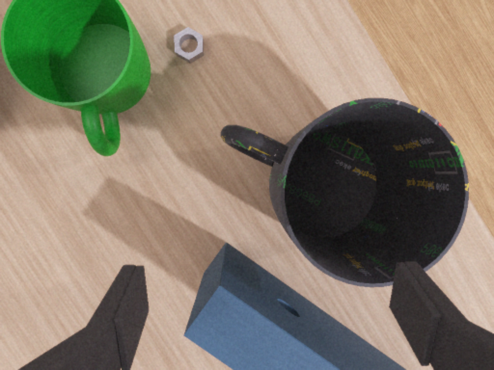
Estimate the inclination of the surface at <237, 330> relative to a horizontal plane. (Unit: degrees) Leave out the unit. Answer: 0
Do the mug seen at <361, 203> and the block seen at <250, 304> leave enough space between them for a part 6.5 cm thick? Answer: Nope
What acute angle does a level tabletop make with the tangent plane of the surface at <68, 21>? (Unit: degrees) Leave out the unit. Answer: 85
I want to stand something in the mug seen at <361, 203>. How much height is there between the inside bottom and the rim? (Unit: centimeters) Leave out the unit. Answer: 10.3
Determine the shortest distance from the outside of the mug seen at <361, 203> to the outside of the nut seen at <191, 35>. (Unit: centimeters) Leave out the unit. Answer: 6.7
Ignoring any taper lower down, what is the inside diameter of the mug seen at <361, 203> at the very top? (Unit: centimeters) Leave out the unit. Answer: 8.2
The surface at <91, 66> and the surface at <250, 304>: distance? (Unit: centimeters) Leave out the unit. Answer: 19.8
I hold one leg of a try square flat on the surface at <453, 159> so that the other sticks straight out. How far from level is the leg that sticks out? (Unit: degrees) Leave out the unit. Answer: 1
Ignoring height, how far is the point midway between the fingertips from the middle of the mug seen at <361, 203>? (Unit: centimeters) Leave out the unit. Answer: 5.9
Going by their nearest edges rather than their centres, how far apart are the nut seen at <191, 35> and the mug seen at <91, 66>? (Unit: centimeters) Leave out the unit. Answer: 1.8
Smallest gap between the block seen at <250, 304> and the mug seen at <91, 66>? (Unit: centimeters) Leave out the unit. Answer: 9.3
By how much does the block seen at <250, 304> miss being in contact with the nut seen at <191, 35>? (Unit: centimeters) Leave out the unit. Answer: 13.1
